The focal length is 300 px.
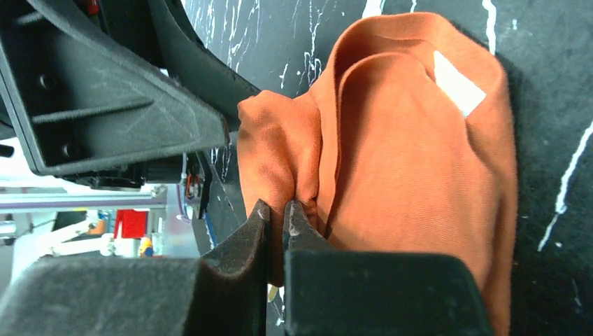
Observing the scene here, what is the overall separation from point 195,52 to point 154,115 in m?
0.08

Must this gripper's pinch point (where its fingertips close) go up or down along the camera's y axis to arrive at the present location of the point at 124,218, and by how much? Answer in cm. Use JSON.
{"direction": "down", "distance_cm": 13.6}

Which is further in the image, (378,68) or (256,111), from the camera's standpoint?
(256,111)

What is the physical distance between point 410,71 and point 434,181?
36 millimetres

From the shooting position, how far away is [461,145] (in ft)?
0.27

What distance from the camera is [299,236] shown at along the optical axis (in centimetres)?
9.5

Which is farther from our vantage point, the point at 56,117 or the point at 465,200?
the point at 56,117

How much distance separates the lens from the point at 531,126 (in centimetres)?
6.9

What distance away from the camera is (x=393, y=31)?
0.10 meters

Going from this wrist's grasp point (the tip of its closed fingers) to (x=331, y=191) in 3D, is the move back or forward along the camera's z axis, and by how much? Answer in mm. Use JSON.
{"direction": "back", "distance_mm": 22}

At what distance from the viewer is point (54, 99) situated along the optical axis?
0.13 metres

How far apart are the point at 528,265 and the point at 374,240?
0.153 feet

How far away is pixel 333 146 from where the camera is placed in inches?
4.90

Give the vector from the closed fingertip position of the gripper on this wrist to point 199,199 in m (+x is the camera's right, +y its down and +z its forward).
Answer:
(-0.111, 0.017, 0.220)

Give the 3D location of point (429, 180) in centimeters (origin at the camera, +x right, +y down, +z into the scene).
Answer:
(3.9, 0.3, 9.0)

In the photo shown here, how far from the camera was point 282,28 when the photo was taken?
0.18m

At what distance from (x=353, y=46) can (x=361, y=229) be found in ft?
0.22

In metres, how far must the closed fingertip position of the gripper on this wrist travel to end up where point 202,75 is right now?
0.10

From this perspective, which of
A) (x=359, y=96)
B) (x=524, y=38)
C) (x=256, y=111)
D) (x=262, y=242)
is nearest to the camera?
(x=524, y=38)

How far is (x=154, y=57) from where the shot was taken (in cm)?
19.7

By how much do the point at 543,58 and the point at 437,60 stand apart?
0.092ft

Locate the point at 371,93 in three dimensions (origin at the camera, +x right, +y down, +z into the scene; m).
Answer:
(0.027, -0.028, 0.110)

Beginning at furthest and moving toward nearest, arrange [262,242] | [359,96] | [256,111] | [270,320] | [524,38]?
[270,320] → [256,111] → [359,96] → [262,242] → [524,38]

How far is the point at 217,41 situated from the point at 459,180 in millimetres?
288

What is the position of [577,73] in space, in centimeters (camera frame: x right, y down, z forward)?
(5.7, -2.0, 6.1)

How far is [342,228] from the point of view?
0.12 metres
